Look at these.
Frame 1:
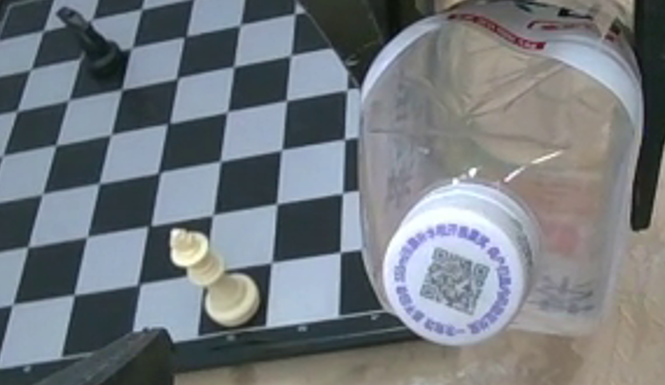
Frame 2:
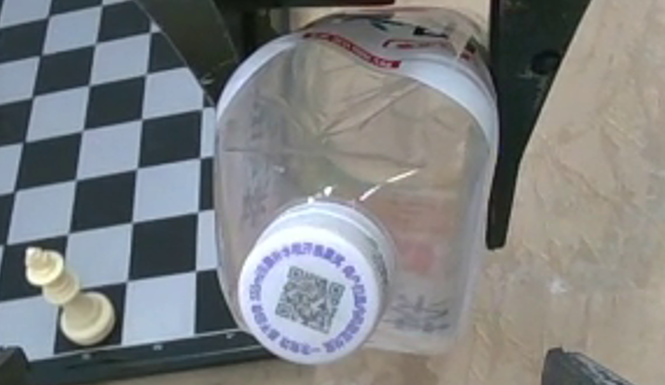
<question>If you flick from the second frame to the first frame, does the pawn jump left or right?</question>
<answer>right</answer>
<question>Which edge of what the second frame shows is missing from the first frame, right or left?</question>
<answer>right</answer>
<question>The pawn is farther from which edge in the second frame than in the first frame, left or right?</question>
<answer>right</answer>
